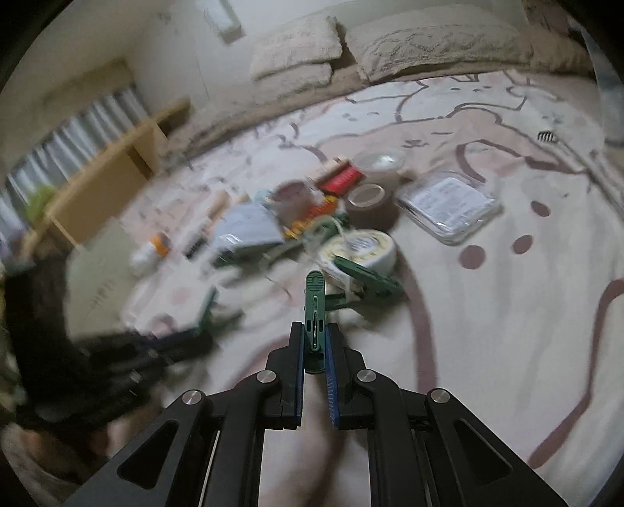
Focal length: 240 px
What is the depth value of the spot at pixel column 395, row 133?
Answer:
12.0 inches, roughly.
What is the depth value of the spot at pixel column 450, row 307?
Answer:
4.8 inches, roughly.
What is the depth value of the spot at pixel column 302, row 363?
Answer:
3.4 inches, roughly.
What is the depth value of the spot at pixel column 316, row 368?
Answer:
4.3 inches, roughly.
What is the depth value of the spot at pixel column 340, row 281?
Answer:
6.1 inches, roughly.
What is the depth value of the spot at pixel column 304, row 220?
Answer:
8.6 inches, roughly.
